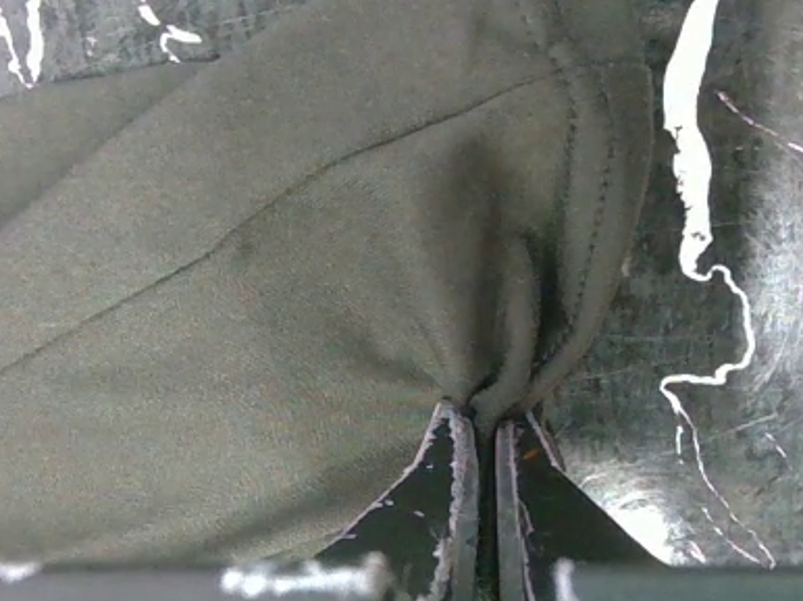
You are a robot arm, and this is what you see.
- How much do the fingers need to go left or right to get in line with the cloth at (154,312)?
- left: 6.1 cm
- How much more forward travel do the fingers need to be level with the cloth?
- 1.6 cm
